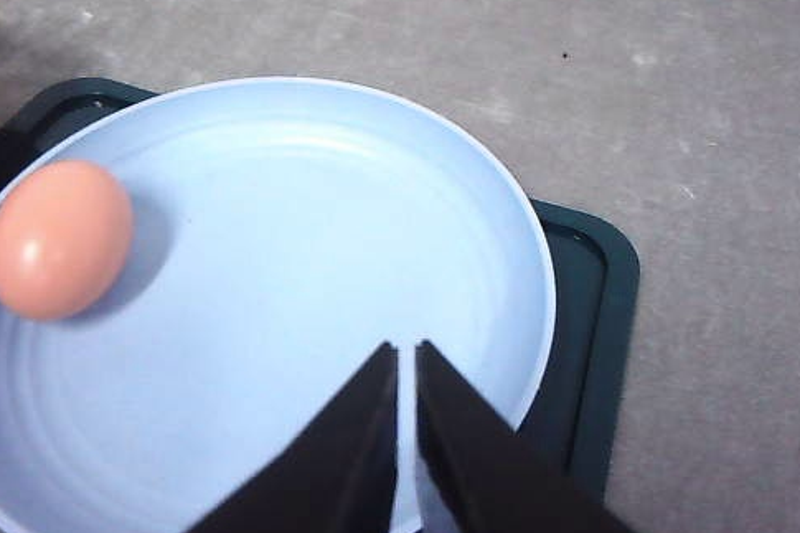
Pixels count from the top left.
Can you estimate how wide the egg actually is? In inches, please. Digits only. 1.7
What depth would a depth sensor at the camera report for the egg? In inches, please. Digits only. 9.4
